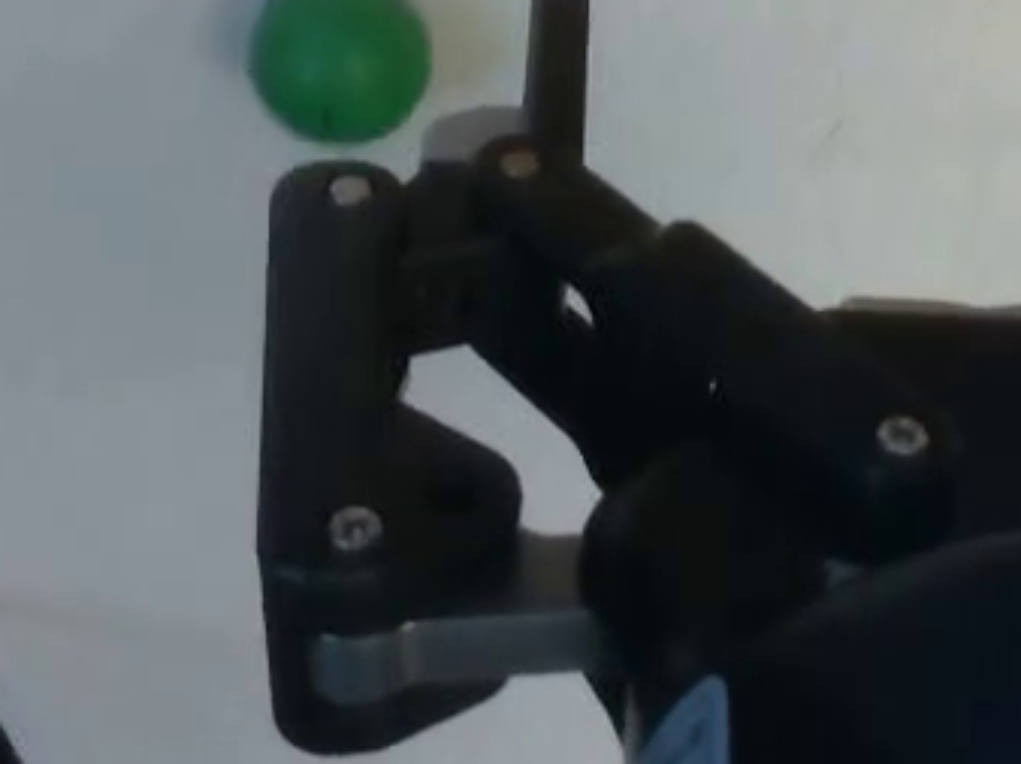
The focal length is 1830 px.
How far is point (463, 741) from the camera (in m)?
0.69
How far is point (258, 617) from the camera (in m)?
0.63
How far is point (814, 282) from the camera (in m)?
0.53
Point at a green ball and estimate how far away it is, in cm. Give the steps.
Position in the image: (339, 49)
Edge pixels: (252, 54), (430, 54)
Apparent size = 430 − 252 = 178 px
Actual size ≈ 4.2 cm
Distance = focal length × actual size / apparent size = 1830 × 4.2 / 178 = 43.2 cm
